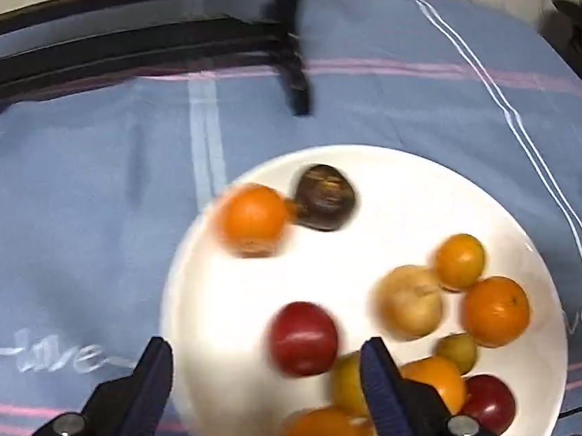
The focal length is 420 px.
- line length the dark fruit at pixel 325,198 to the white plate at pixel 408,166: 7.5cm
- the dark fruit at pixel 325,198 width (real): 4.3cm
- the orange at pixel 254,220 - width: 4.2cm
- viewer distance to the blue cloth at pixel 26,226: 28.0cm
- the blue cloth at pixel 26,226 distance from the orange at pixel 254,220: 17.8cm
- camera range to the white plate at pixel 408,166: 29.4cm
